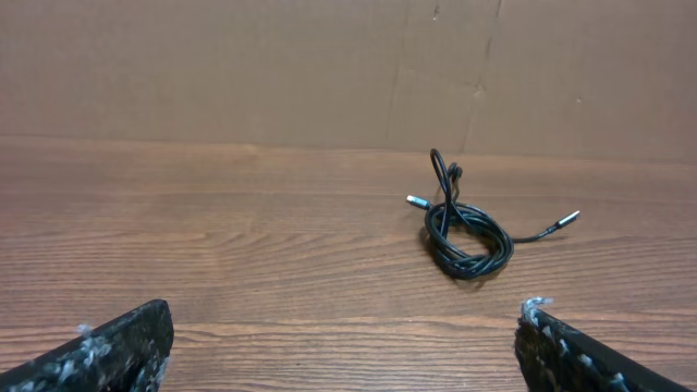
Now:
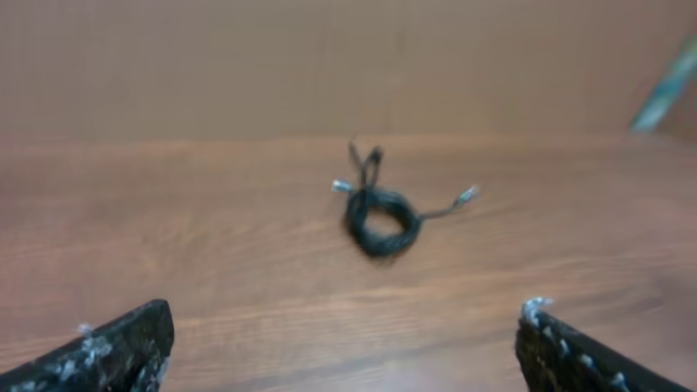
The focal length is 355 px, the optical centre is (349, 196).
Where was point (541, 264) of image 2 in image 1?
[673, 309]
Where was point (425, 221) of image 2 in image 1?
[516, 245]
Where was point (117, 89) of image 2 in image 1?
[197, 92]
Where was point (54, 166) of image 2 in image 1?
[133, 162]
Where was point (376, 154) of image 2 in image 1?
[453, 170]
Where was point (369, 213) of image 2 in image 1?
[450, 230]
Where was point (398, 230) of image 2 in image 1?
[484, 251]
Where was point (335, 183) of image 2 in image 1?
[409, 198]
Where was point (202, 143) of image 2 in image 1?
[271, 150]
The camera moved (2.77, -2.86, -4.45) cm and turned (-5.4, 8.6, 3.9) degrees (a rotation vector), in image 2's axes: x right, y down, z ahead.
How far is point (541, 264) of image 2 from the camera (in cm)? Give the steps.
Same point in image 1: (673, 309)
Lens distortion: small
Without the rotation = (673, 309) rotated by (5.4, -8.6, -3.9) degrees = (586, 245)
Parallax in x = 586 - 541 = 45 px
Pixels from centre = 586 - 349 = 237 px
Depth = (focal length * move right - pixels from centre * move ahead) / parallax = (355 * 2.77 - 237 * (-4.45)) / 45 = (983.35 - (-1054.65)) / 45 = 2038 / 45 = 45.3 cm
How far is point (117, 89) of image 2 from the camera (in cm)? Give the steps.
Same point in image 1: (197, 92)
Lens distortion: small
Without the rotation = (197, 92) rotated by (5.4, -8.6, -3.9) degrees = (113, 58)
Parallax in y = 58 - 89 = -31 px
Pixels from centre = 58 - 196 = -138 px
Depth = (focal length * move down - pixels from centre * move ahead) / parallax = (355 * (-2.86) - (-138) * (-4.45)) / (-31) = (-1015.3 - 614.1) / (-31) = -1629.4 / (-31) = 52.6 cm
